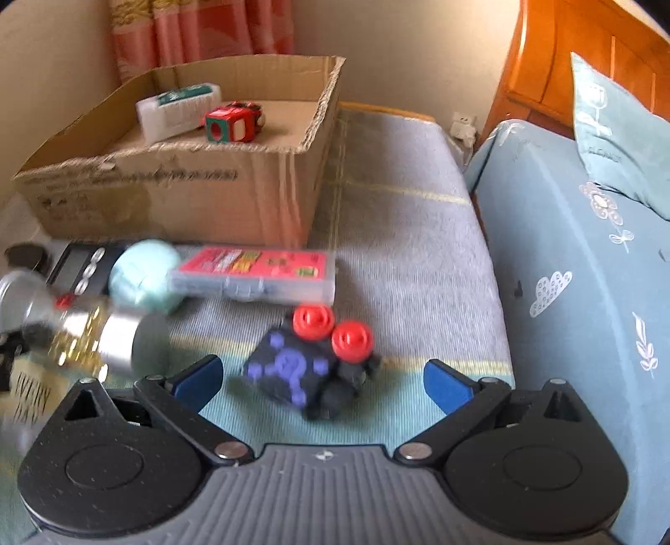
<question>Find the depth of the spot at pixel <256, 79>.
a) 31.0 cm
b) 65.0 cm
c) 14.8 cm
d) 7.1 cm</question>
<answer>a</answer>
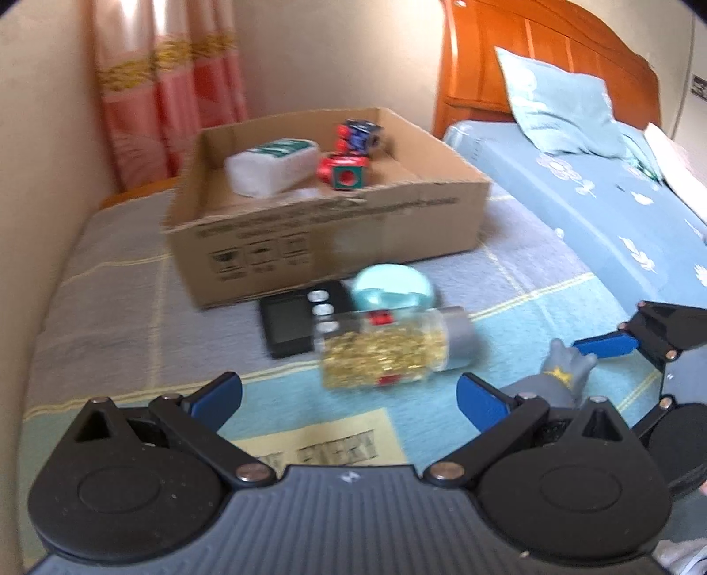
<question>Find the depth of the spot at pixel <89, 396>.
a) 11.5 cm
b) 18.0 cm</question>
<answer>b</answer>
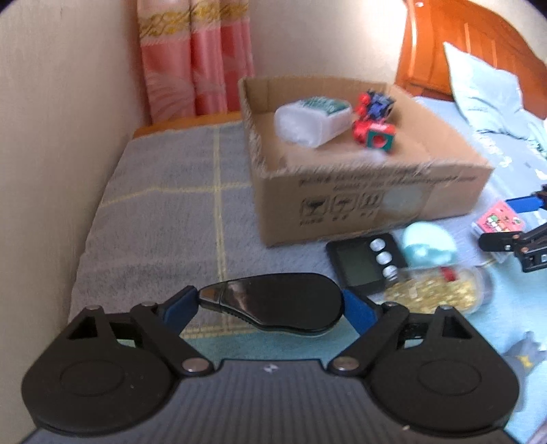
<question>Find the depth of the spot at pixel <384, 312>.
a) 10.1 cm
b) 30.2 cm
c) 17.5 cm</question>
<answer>a</answer>
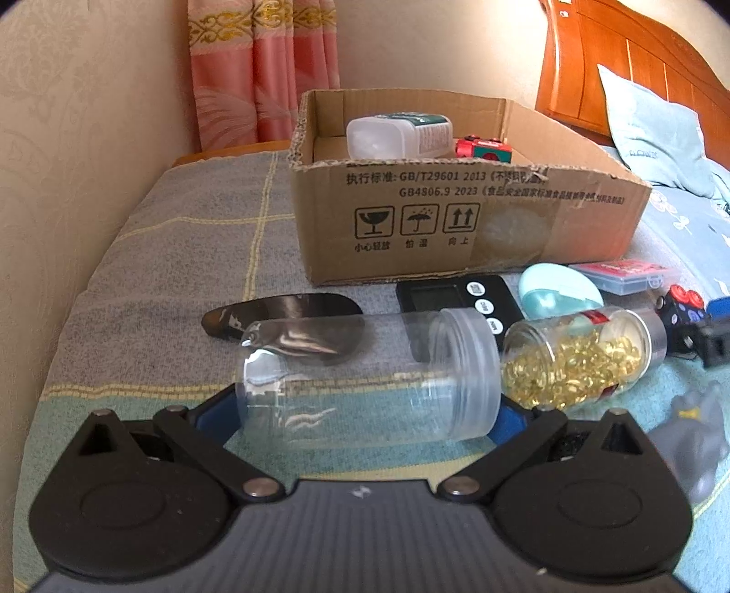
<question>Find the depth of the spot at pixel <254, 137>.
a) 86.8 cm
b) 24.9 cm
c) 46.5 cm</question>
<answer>c</answer>
